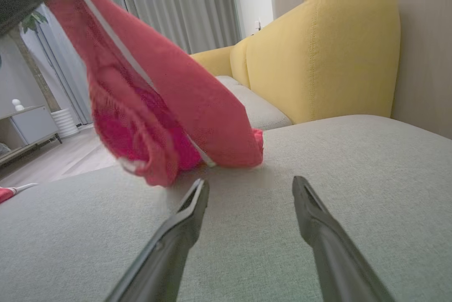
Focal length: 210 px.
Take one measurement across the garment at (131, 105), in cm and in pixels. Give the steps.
Real span: about 13.3 cm
Endpoints: (101, 139), (183, 51)
Apparent span = sqrt((183 - 101)^2 + (139 - 51)^2) = 120 px
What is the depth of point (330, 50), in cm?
56.9
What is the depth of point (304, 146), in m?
0.386
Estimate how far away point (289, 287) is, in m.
0.180
